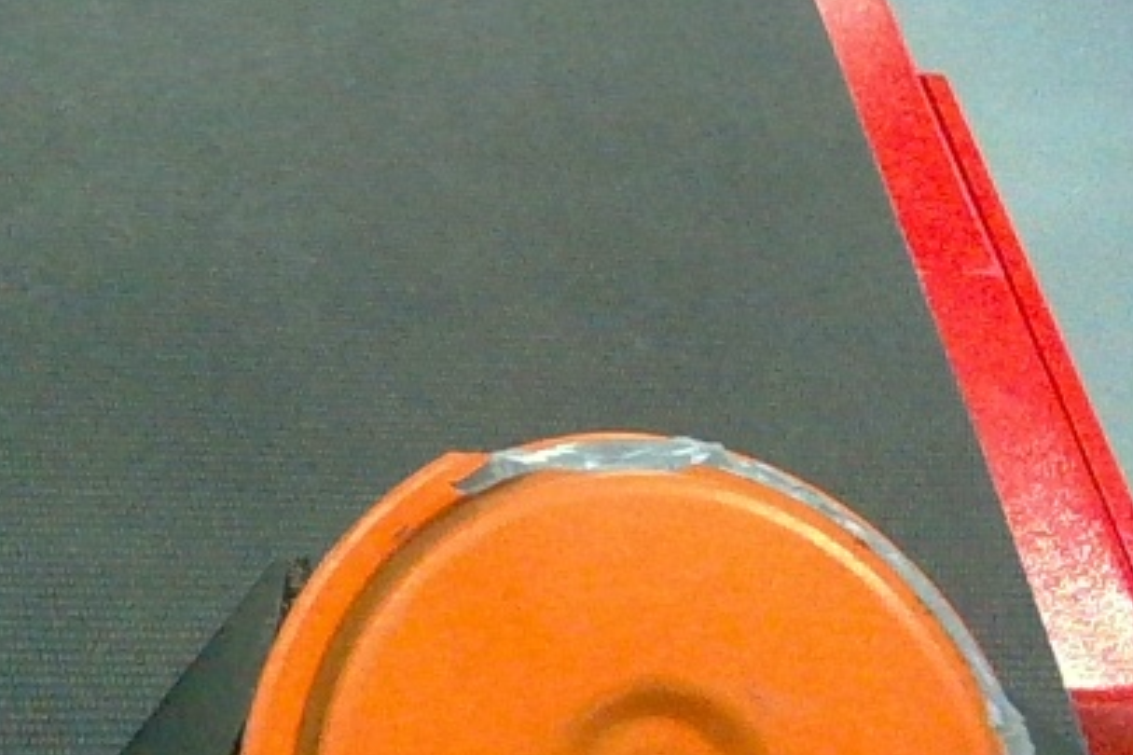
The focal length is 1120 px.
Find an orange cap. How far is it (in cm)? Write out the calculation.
Location: (616, 720)
Opposite edges: (253, 717), (1014, 717)
Apparent size = 1014 - 253 = 761 px
Actual size ≈ 4.6 cm
Distance from the camera = focal length * actual size / apparent size = 1120 * 4.6 / 761 = 6.8 cm
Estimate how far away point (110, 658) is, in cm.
23.5
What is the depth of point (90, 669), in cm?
23.4
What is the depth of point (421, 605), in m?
0.066
